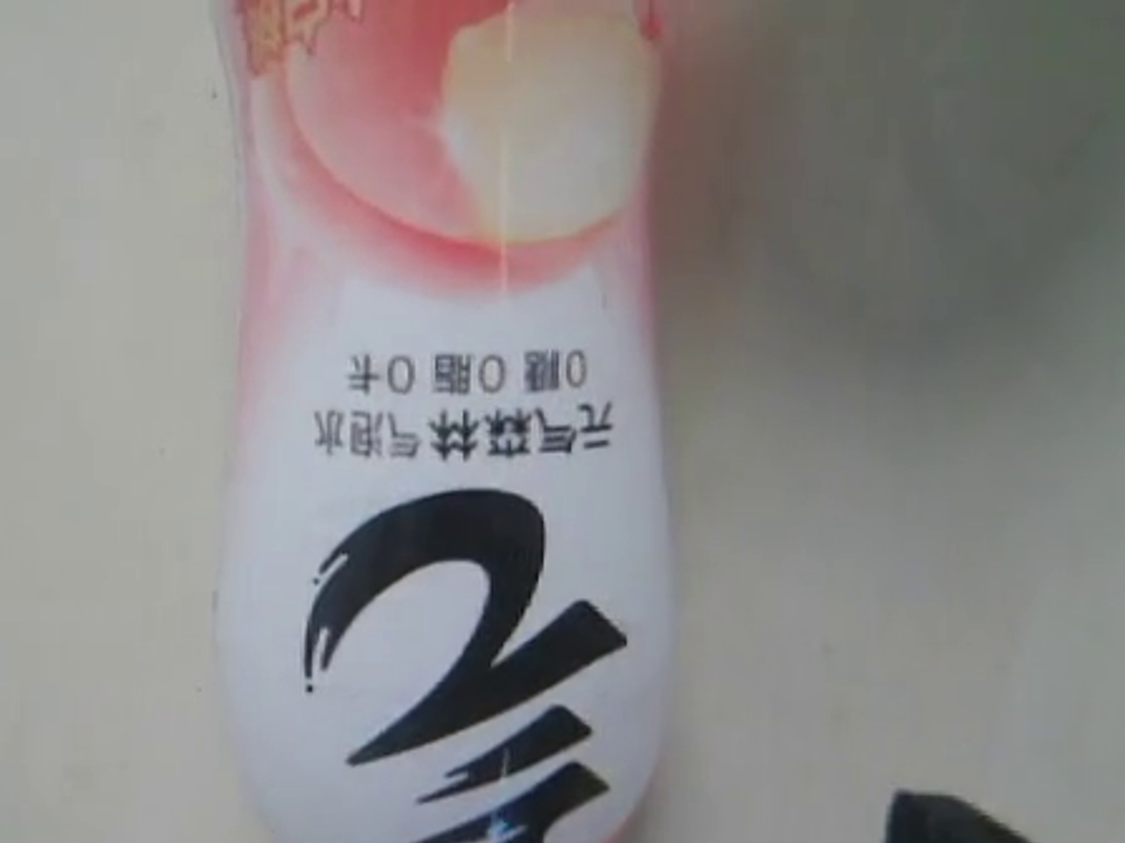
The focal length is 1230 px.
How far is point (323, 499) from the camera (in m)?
0.15
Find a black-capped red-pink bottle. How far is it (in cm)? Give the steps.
Pixel: (449, 605)
Opposite edges: (225, 553), (668, 553)
Size in the image = 668 - 225 = 443 px
Physical size ≈ 5.8 cm
Depth = focal length * physical size / size in the image = 1230 * 5.8 / 443 = 16.1 cm
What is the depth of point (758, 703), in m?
0.20
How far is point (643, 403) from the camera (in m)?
0.16
